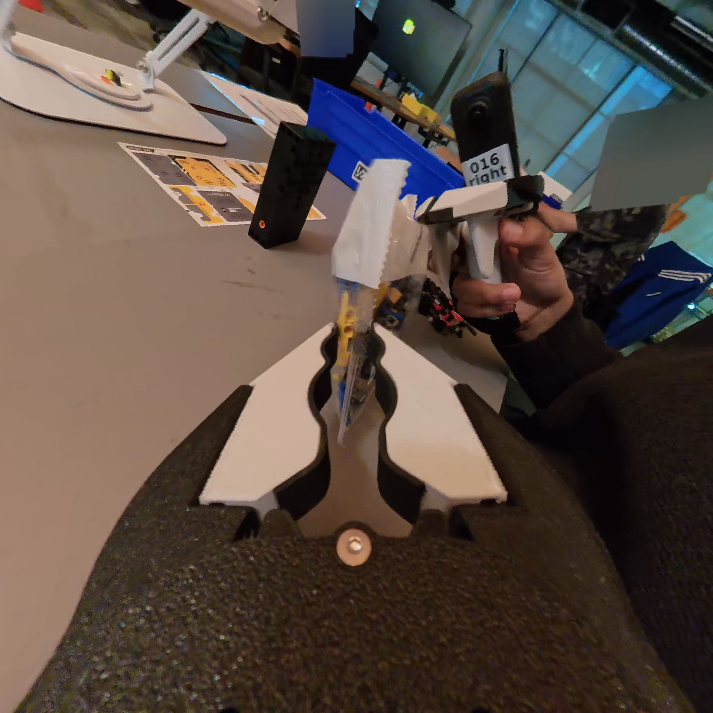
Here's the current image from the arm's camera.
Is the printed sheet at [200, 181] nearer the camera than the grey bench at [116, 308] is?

no

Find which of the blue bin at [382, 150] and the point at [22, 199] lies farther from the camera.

blue bin at [382, 150]

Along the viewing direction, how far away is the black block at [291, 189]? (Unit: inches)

10.5

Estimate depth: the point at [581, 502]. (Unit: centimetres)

22.1

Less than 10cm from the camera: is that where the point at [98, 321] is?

no

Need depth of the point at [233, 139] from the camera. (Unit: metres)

0.435

